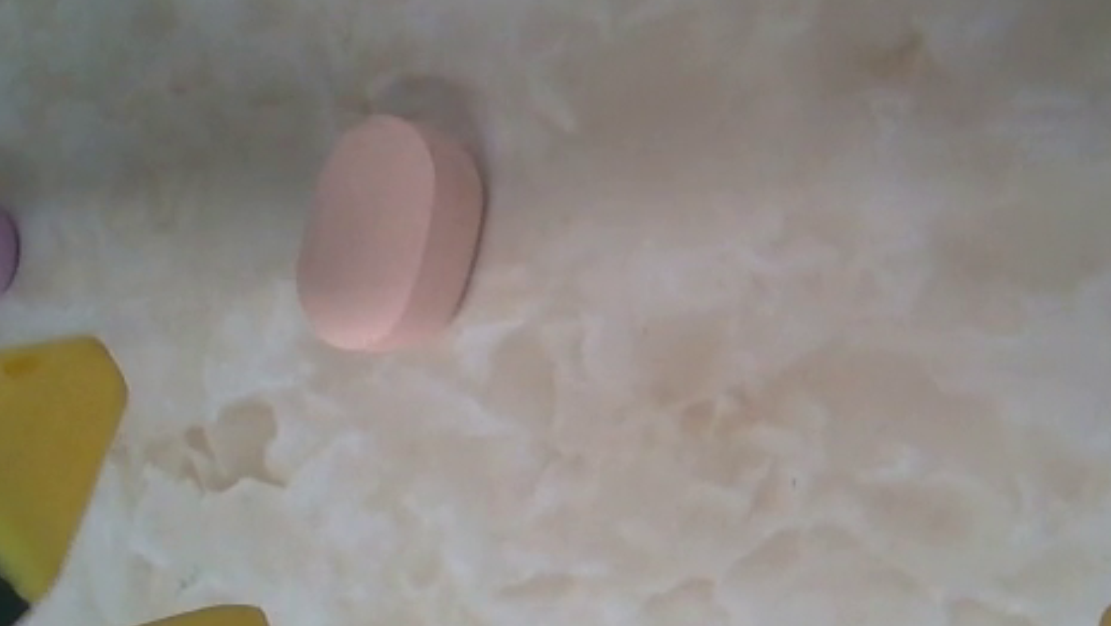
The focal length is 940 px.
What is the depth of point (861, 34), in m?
0.206
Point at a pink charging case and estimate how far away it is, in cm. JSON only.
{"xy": [395, 225], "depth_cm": 22.9}
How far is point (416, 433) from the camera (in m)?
0.252
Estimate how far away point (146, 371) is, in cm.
30.0
